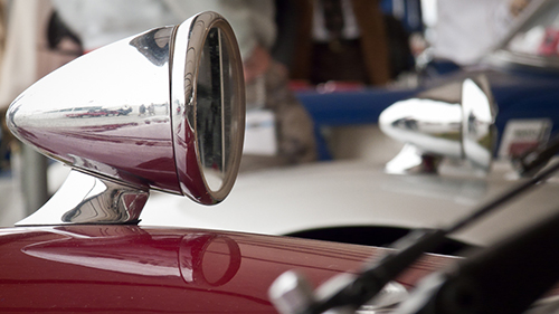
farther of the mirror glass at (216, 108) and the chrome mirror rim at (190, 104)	the mirror glass
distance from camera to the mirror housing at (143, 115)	437 mm
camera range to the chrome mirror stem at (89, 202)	481 mm
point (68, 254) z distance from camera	415 mm
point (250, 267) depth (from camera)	412 mm
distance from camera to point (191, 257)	416 mm
